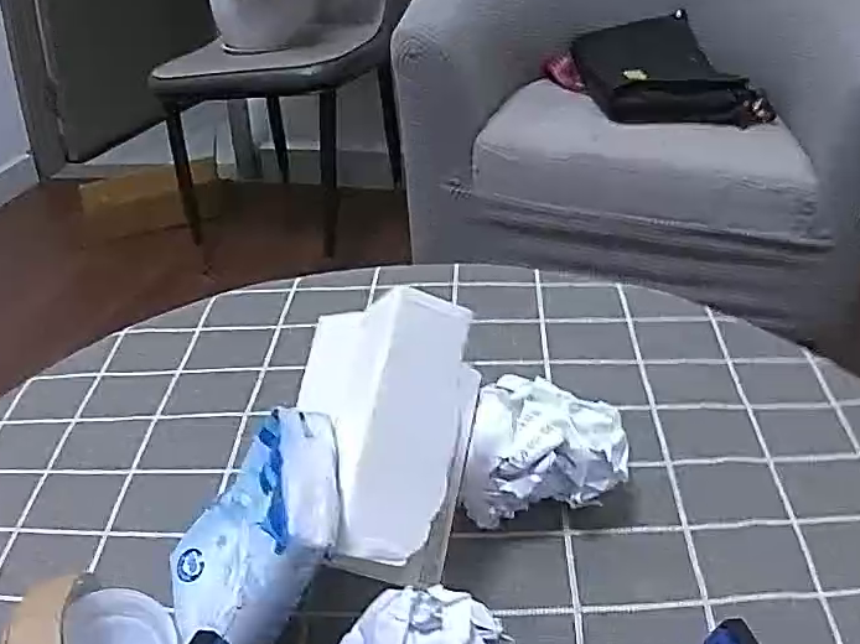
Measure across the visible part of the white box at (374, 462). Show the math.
True size ≈ 7.7 cm
Endpoints: (354, 570), (409, 287)
Apparent size = √((409 - 354)² + (570 - 287)²) = 288 px
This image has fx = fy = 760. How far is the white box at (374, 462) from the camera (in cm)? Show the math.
Depth = focal length × true size / apparent size = 760 × 7.7 / 288 = 20.3 cm
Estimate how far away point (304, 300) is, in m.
0.367
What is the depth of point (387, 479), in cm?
19.4
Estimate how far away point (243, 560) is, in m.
0.184
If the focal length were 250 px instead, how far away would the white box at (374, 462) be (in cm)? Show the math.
Depth = focal length × true size / apparent size = 250 × 7.7 / 288 = 6.7 cm
